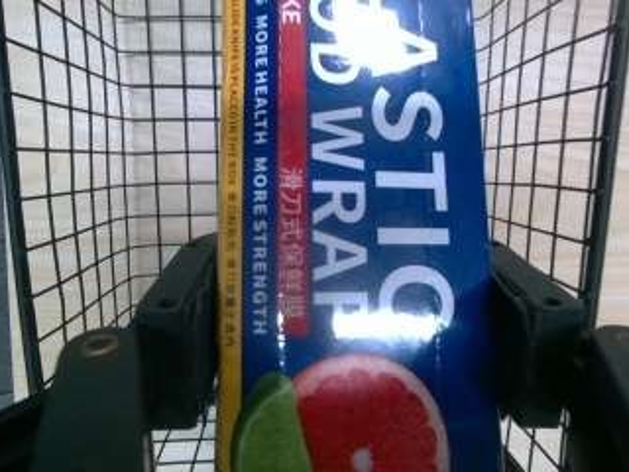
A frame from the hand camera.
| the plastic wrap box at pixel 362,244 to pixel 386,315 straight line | 0.011 m |
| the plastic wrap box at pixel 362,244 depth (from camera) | 0.066 m |
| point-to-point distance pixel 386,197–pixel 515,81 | 0.148 m |
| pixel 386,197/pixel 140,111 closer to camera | pixel 386,197 |
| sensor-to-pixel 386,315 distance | 0.066 m |
